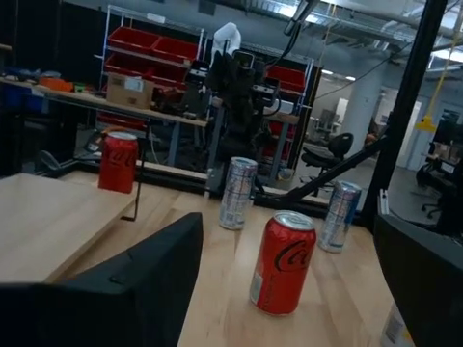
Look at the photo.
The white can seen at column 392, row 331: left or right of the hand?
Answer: right
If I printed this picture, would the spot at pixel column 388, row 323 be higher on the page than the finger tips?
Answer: no
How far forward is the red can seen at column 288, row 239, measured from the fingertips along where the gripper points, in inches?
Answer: 8.6 in
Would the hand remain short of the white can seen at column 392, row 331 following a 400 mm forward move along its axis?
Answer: no
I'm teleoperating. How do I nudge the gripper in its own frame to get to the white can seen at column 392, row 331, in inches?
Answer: 5.4 in right, then 9.6 in down, then 7.5 in forward
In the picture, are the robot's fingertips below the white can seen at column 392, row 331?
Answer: no
